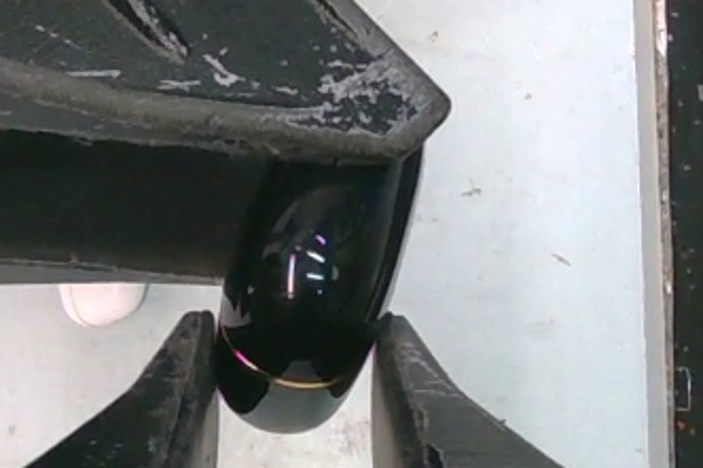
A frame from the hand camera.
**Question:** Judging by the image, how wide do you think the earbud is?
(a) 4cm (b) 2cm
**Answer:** (b) 2cm

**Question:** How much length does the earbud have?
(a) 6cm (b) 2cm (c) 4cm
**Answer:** (c) 4cm

